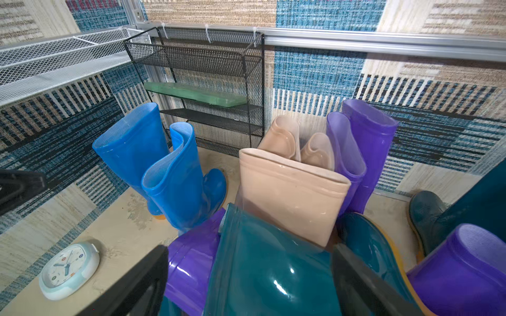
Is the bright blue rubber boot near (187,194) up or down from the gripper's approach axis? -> down
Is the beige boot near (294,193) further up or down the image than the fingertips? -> up
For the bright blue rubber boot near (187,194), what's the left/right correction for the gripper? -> 13.0 cm to the left
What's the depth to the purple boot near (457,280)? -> 19.5 cm
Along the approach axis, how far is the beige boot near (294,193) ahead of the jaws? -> 14.5 cm
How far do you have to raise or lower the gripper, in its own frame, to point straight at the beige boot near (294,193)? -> 7.1 cm down
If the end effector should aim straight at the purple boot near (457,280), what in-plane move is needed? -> 22.7 cm to the right; 11.3 cm down
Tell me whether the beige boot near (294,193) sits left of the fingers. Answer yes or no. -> no
